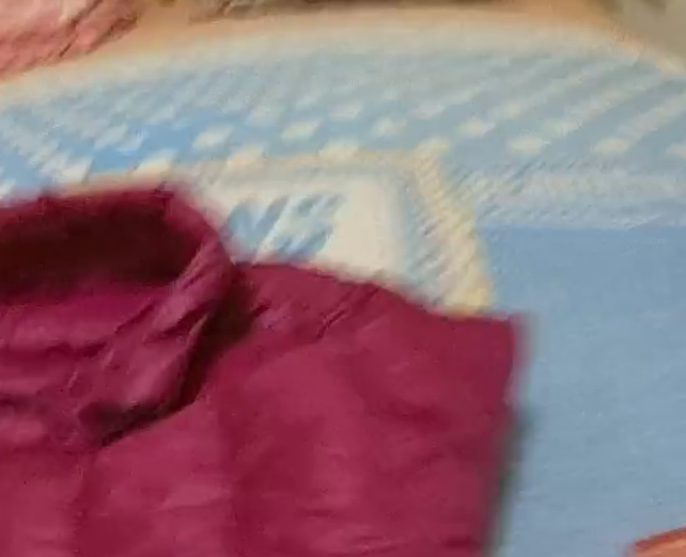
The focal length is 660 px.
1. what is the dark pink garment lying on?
a light blue and white patterned cloth
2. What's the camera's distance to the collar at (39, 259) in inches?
11.8 inches
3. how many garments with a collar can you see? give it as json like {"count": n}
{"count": 1}
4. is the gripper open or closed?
can't tell, since the gripper's jaws aren't clearly visible in the photo.
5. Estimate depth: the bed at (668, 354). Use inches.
10.5 inches
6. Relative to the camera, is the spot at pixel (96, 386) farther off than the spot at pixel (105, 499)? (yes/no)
Yes
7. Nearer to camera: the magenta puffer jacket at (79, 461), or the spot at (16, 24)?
The magenta puffer jacket
